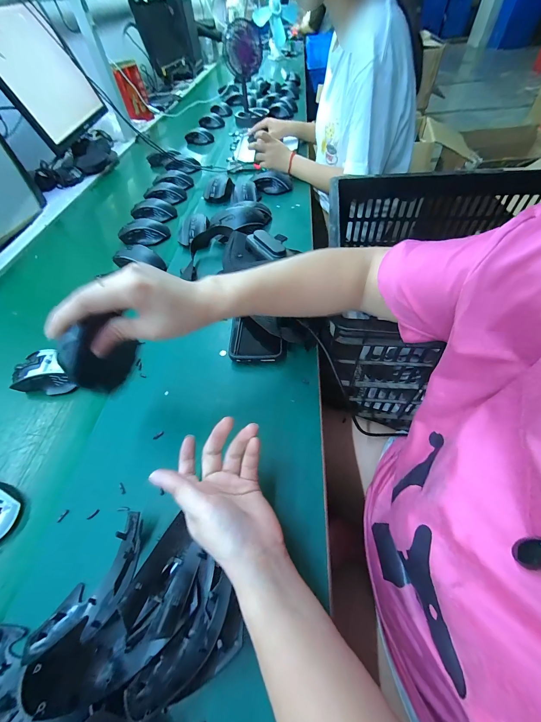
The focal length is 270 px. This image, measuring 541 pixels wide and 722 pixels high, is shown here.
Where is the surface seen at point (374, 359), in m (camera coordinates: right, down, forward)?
(0.161, -0.002, 0.420)

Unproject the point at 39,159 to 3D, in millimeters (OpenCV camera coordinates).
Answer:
(-754, -657, 885)

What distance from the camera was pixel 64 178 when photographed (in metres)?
0.871

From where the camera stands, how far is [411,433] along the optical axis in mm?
324

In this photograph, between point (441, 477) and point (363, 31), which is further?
point (363, 31)

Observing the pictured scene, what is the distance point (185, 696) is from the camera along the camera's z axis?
20.5cm

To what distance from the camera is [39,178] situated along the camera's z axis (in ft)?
2.917

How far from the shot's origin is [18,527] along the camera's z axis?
0.303m

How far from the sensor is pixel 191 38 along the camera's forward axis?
5.847ft

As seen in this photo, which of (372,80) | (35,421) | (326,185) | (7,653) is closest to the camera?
(7,653)

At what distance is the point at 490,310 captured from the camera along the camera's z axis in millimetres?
202

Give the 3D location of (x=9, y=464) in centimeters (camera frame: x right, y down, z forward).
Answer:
(-33.6, 13.3, 34.9)

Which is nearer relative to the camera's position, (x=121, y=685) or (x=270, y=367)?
(x=121, y=685)

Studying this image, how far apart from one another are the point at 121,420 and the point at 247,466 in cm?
20.8

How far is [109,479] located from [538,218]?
1.516 feet

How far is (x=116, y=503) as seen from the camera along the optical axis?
0.305 metres

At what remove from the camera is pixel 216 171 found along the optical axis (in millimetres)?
833

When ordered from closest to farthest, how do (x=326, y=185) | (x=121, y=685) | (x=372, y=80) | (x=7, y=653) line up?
1. (x=121, y=685)
2. (x=7, y=653)
3. (x=372, y=80)
4. (x=326, y=185)

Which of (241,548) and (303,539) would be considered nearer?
(241,548)

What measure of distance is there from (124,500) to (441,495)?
32.2 centimetres

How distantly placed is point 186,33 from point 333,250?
2492 mm

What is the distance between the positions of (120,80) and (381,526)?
1714mm

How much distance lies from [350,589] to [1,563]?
0.437 meters
